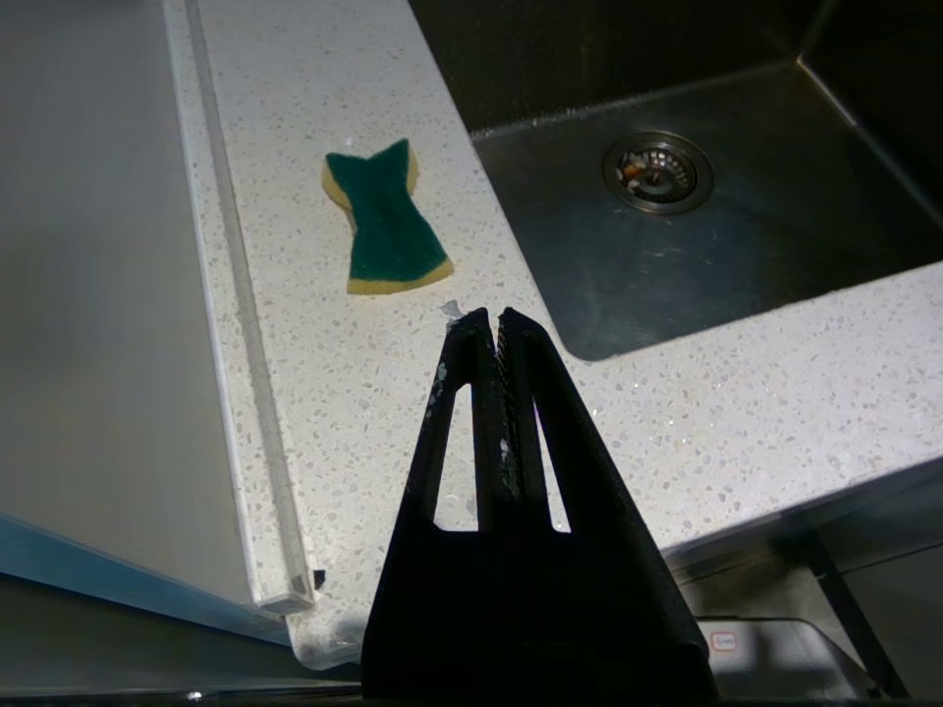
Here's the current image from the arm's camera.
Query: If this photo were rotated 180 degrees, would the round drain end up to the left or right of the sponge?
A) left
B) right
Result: A
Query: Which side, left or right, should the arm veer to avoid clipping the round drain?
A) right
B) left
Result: B
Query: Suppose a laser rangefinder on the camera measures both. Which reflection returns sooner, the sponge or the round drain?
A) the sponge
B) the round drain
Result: A
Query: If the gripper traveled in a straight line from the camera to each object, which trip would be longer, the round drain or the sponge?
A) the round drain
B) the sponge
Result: A
